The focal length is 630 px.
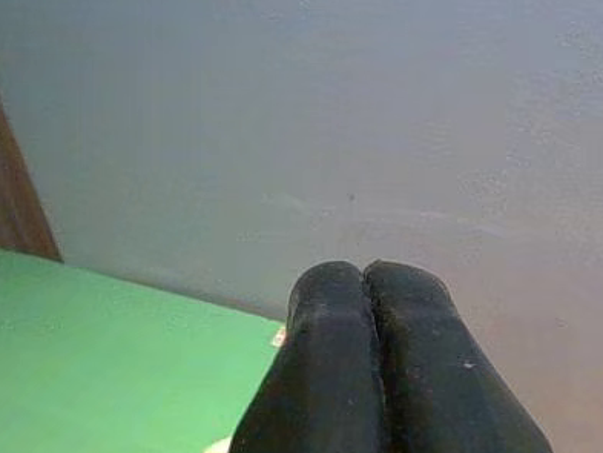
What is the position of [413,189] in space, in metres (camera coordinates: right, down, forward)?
(0.077, -0.025, 0.432)

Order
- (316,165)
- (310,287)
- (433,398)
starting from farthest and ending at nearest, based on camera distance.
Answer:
(316,165), (310,287), (433,398)

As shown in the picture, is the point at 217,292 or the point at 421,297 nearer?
the point at 421,297

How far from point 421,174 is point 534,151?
75 millimetres

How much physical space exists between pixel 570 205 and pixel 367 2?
0.18 metres

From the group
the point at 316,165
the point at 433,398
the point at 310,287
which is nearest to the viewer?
the point at 433,398

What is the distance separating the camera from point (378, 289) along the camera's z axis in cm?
8.3

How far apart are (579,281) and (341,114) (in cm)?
19.7

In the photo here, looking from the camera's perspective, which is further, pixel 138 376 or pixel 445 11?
pixel 138 376

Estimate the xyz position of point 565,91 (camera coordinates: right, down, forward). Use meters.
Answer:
(0.152, -0.078, 0.358)

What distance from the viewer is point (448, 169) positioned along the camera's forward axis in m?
0.41

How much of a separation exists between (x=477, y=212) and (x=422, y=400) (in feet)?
1.24

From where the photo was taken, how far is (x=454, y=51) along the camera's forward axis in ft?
1.22

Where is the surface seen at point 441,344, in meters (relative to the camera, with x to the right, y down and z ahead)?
(0.016, 0.013, 0.069)

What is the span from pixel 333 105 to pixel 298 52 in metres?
0.04

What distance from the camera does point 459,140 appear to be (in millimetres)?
400

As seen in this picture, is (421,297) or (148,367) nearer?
(421,297)

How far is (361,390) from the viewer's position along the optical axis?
0.06m

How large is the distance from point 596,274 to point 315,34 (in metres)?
0.24

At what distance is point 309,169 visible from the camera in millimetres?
457

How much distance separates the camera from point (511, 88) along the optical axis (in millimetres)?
370

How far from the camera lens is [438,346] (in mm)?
69

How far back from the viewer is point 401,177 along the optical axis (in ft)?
1.41
